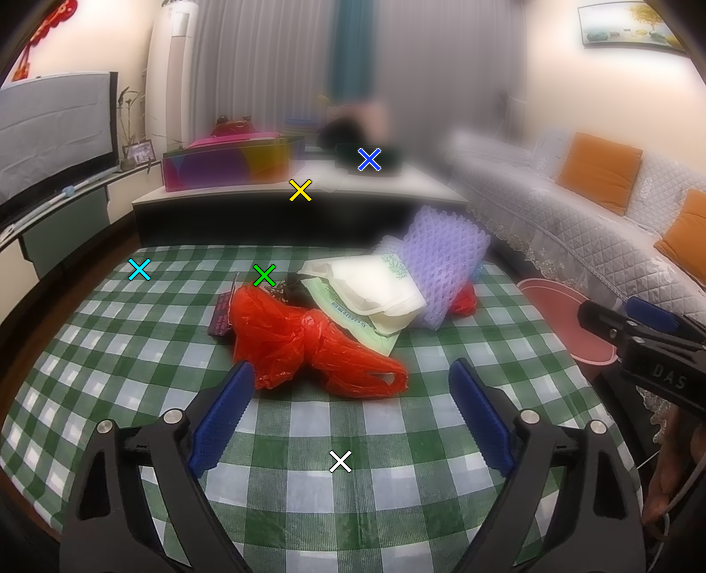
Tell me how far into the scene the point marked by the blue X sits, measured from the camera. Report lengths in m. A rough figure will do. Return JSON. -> {"answer_m": 0.48}
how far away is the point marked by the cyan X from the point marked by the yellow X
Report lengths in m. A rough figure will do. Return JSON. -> {"answer_m": 0.31}
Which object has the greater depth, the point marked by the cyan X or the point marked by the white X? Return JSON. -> {"answer": "point marked by the cyan X"}
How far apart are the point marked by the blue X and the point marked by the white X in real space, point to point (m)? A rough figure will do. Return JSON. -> {"answer_m": 0.49}
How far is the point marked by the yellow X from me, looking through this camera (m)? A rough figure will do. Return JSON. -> {"answer_m": 0.38}
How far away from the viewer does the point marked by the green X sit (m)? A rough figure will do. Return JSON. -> {"answer_m": 0.36}
